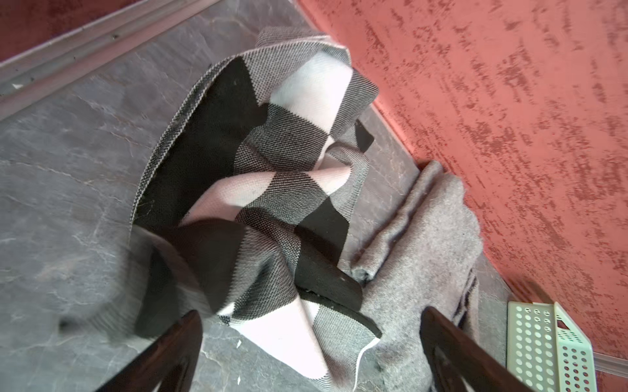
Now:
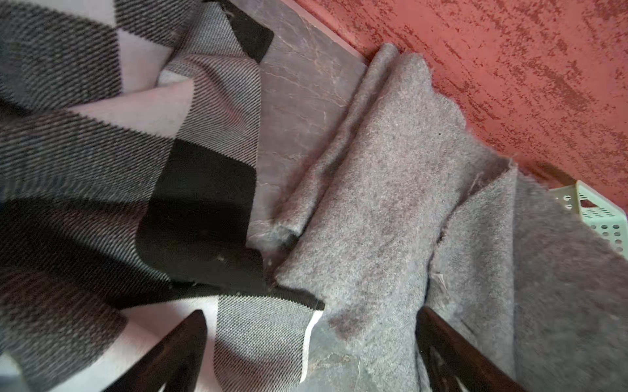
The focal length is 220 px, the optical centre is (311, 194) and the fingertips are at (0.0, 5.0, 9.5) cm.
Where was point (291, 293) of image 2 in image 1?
[363, 319]
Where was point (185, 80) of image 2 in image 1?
[343, 164]
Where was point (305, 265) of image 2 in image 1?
[376, 302]
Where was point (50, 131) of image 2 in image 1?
[298, 182]
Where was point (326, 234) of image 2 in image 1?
[392, 285]
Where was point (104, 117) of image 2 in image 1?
[318, 180]
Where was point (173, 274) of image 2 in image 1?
[301, 280]
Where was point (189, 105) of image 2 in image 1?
[345, 181]
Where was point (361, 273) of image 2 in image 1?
[407, 321]
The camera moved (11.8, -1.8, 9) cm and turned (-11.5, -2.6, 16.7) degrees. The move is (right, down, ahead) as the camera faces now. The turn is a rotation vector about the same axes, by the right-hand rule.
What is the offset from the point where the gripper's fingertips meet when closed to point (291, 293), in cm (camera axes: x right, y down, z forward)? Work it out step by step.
Same point in image 1: (363, 319)
Lens distortion: small
With the camera's turn undone = (363, 319) rotated by (11.5, 2.6, -16.7) degrees = (395, 248)
Disparity in x = 395 - 291 = 104 px
Pixels from centre = 395 - 311 = 84 px
Depth = (focal length * move right - pixels from centre * move ahead) / disparity = (220 * 11.8 - 84 * 9) / 104 = (2596 - 756) / 104 = 1840 / 104 = 17.7 cm
Right of the camera: about -1.6 cm
Down from the camera: about 7.5 cm
From the fingertips = (right, down, depth) - fingertips = (-1.6, 7.5, 17.7) - (0.0, 5.0, 9.5) = (-1.6, 2.5, 8.2) cm
Between the fingers? no
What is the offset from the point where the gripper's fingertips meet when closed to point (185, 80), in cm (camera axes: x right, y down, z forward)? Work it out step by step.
Same point in image 1: (343, 164)
Lens distortion: small
With the camera's turn undone = (343, 164) rotated by (11.5, 2.6, -16.7) degrees = (338, 107)
Disparity in x = 338 - 185 = 153 px
Pixels from centre = 338 - 311 = 27 px
Depth = (focal length * move right - pixels from centre * move ahead) / disparity = (220 * 11.8 - 27 * 9) / 153 = (2596 - 243) / 153 = 2353 / 153 = 15.4 cm
Right of the camera: about -8.8 cm
Down from the camera: about -7.5 cm
From the fingertips = (right, down, depth) - fingertips = (-8.8, -7.5, 15.4) - (0.0, 5.0, 9.5) = (-8.8, -12.5, 5.9) cm
Between the fingers? no
